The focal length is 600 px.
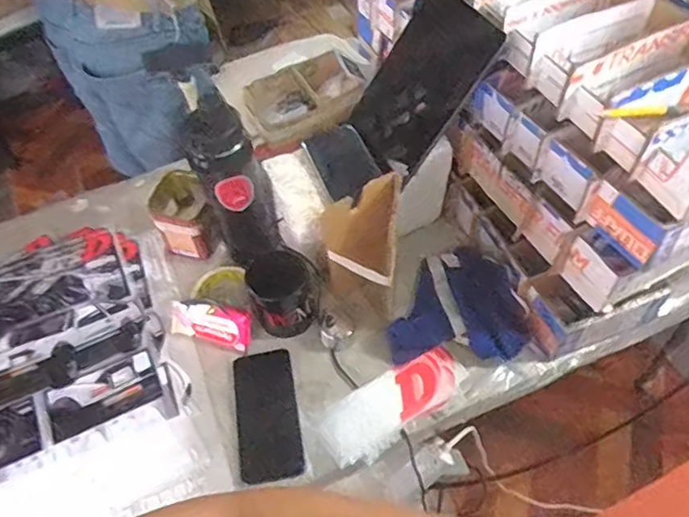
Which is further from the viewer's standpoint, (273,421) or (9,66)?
(9,66)

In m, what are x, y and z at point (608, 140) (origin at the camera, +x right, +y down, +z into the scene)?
(0.278, -0.125, 0.635)

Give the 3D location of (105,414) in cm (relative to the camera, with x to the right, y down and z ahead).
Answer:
(-30.9, 20.1, 77.9)

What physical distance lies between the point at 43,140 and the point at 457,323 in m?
2.208

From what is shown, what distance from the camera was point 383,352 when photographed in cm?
82.4

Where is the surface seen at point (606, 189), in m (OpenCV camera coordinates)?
(0.282, -0.074, 0.648)

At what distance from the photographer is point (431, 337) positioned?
0.811 meters

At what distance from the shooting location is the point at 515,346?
78.4cm

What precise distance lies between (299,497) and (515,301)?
0.467 metres

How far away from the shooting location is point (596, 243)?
0.724 metres

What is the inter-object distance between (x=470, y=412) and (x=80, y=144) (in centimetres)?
180.3

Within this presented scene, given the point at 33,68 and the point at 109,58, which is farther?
the point at 33,68

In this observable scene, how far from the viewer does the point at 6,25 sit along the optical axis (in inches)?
83.57

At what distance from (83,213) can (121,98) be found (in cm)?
27.5

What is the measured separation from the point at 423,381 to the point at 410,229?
0.249 m

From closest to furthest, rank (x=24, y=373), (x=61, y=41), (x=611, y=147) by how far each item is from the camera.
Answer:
(x=611, y=147) → (x=24, y=373) → (x=61, y=41)

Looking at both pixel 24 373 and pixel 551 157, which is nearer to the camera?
pixel 551 157

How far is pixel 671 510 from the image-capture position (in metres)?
0.547

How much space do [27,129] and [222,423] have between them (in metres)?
2.304

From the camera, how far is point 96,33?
3.409 feet

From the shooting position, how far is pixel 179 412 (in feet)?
2.536

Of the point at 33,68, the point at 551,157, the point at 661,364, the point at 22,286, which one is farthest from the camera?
the point at 33,68

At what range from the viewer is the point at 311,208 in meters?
0.795
